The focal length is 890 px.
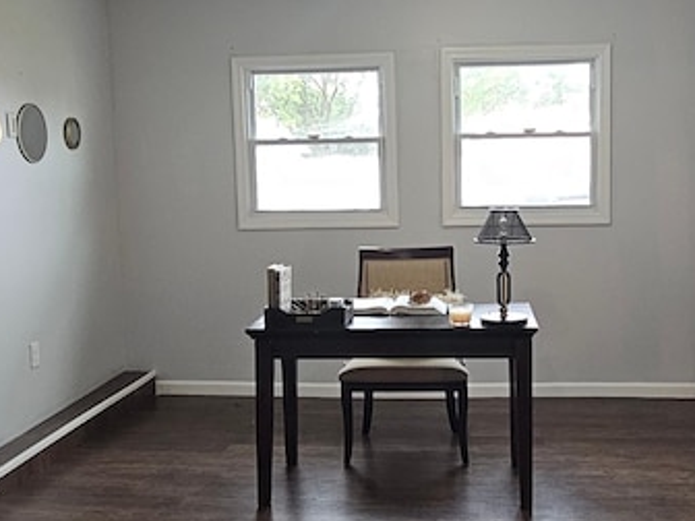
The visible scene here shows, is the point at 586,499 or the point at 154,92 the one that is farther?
the point at 154,92

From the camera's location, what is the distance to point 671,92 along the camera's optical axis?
15.5 ft

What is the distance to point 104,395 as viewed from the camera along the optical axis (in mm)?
4998

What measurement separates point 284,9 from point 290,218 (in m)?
1.18

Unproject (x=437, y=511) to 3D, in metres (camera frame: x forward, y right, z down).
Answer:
(3.49, 0.36, 0.99)

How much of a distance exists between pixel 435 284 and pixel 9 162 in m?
2.05

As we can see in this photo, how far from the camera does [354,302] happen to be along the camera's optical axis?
401 centimetres

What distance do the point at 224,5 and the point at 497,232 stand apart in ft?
8.04

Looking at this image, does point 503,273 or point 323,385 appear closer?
point 503,273

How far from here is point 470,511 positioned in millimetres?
3464

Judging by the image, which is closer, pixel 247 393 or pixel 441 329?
pixel 441 329

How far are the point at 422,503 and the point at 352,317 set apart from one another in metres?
0.81

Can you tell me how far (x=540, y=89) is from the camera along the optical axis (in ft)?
16.1

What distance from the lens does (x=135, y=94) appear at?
5.37m

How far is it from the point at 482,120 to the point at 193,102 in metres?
1.67

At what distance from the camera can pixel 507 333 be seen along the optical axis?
3360 mm

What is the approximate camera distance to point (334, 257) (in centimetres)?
522

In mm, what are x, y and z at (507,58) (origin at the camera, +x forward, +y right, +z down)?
(4875, 890, -1119)

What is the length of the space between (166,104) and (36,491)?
2.32 meters

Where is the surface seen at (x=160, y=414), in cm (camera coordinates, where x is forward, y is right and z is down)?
(511, -102, 85)

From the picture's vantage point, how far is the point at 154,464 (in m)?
4.27
